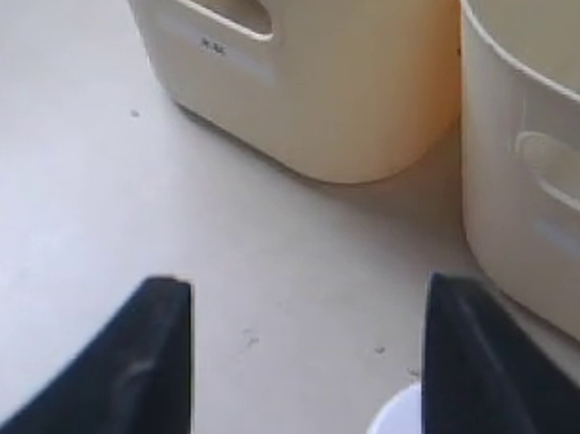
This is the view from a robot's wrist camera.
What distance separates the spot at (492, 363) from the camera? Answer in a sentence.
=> In this image, the depth of the spot at (492, 363) is roughly 9.6 cm.
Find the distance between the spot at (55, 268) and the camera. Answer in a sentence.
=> The spot at (55, 268) sits 40.5 cm from the camera.
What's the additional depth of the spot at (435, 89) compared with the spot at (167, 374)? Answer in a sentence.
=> The distance from the camera to the spot at (435, 89) exceeds that to the spot at (167, 374) by 27.0 cm.
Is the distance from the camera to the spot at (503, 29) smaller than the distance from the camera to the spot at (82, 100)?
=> yes
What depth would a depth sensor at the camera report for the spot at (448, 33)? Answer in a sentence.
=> In camera coordinates, the spot at (448, 33) has a depth of 34.1 cm.
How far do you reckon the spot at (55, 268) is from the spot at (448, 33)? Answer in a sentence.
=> The spot at (448, 33) lies at a distance from the spot at (55, 268) of about 19.3 cm.
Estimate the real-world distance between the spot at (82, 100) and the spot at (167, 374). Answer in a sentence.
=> distance from the spot at (82, 100) to the spot at (167, 374) is roughly 37.6 cm
